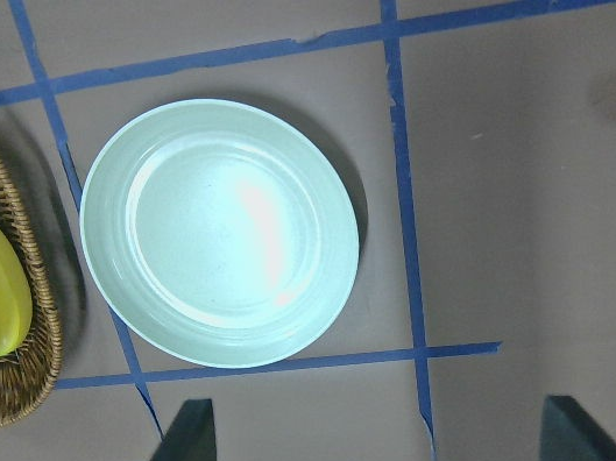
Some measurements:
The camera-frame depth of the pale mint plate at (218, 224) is 39.4 centimeters.
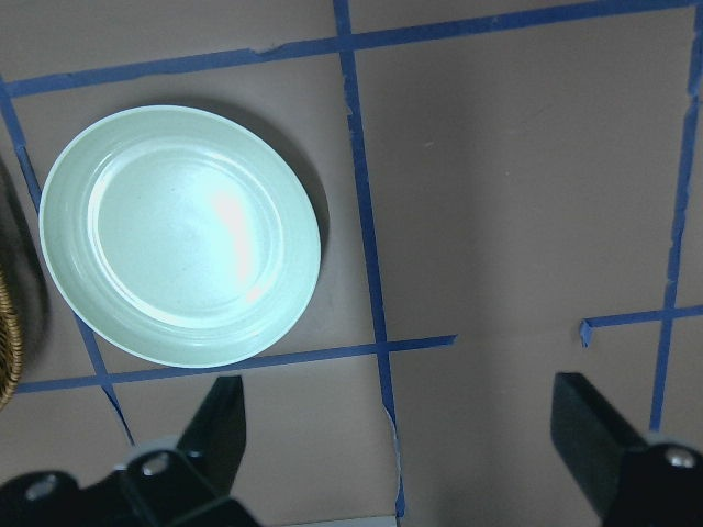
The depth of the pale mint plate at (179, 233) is 38.2 centimeters.
